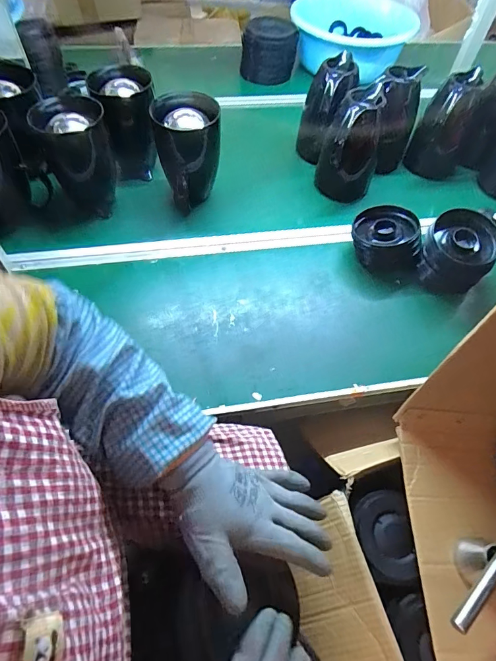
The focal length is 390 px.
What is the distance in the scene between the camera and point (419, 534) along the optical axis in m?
0.552

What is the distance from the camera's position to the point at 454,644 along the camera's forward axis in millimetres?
480

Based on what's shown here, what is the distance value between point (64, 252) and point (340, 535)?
27.02 inches

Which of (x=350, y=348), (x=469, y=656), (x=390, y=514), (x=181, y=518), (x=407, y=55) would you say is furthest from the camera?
(x=407, y=55)

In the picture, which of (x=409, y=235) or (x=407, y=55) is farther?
(x=407, y=55)

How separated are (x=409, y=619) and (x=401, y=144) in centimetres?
95.0

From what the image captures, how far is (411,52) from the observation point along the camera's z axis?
54.28 inches

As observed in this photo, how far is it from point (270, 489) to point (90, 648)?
0.195 metres

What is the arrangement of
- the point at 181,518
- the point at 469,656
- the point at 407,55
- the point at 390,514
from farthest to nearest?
1. the point at 407,55
2. the point at 390,514
3. the point at 469,656
4. the point at 181,518

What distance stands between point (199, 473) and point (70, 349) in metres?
0.160

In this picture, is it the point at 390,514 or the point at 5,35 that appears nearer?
the point at 390,514

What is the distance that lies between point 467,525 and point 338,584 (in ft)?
0.662

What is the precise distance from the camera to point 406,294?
76.2 cm

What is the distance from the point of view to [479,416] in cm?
62.5

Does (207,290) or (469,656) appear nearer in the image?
(469,656)

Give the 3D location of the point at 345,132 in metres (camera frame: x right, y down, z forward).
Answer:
(0.191, -0.389, 0.767)

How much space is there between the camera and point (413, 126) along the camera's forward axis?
914 mm

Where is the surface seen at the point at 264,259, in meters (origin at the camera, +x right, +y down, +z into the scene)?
(0.032, -0.142, 0.782)

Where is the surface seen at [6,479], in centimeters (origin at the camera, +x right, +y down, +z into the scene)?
(-15.4, 9.5, 24.9)

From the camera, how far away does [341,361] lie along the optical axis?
67.9 centimetres

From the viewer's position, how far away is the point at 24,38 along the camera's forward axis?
997 millimetres

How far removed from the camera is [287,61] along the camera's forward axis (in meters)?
1.155

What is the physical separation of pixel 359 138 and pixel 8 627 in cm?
86.2
